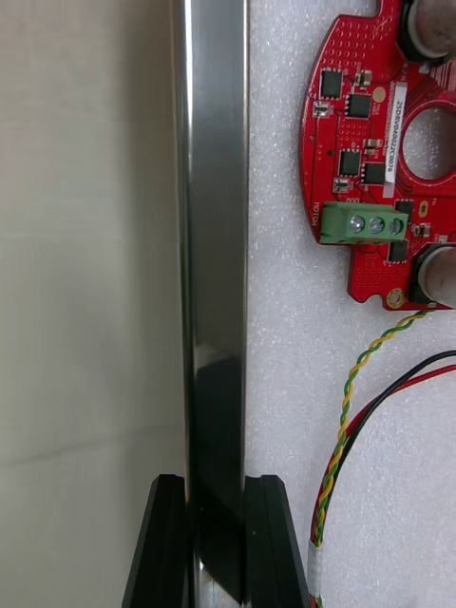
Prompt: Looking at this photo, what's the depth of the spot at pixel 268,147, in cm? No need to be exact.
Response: The camera is 12 centimetres from the spot at pixel 268,147.

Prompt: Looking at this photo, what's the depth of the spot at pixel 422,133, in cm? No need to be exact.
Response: Depth: 13 centimetres.

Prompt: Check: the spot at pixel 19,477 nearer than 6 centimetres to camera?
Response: No

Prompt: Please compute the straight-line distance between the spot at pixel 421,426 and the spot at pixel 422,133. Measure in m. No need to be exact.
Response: About 0.12 metres, straight-line.

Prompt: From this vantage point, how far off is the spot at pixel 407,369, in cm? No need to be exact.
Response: The camera is 16 centimetres from the spot at pixel 407,369.

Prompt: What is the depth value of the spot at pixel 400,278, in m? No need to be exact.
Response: 0.14 metres.

